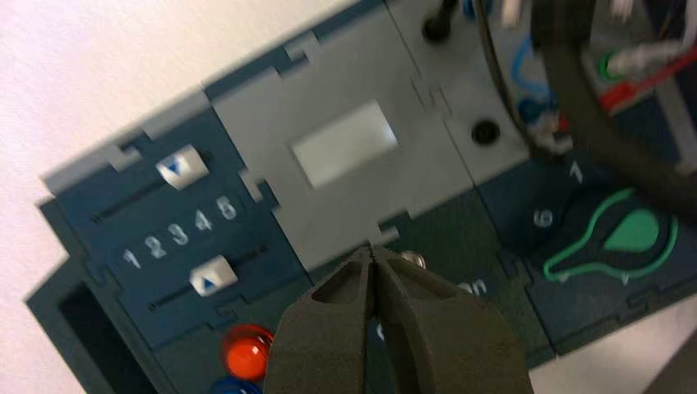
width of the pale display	2.6 cm
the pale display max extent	4.9 cm
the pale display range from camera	18.1 cm
